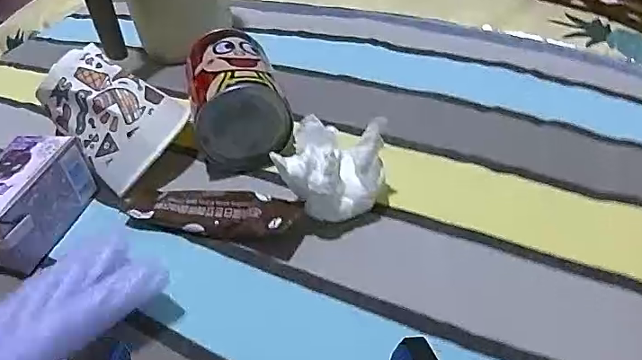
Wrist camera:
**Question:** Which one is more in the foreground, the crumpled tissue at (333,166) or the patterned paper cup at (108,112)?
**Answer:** crumpled tissue

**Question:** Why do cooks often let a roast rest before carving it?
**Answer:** Resting helps the meat hold on to its juices when it is cut.

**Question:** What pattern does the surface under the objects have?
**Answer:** Colorful stripes

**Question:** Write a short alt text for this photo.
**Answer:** A can, a paper cup, a wrapper, a crumpled tissue and a box sit on a striped tablecloth.

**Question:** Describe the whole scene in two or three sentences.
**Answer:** A paper cup with printed designs and a red can with a cartoon face lie on their sides on a striped surface. Near them are a brown wrapper, a crumpled white tissue and a purple box. Something pale purple and translucent is at the lower left, and dark gripper tips show at the bottom edge.

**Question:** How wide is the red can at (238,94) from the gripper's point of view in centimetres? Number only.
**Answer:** 4.6

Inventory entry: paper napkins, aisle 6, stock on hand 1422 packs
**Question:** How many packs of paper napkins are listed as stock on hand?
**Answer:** The entry lists 1422 packs of paper napkins on hand.

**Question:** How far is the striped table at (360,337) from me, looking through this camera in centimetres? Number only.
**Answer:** 20.3

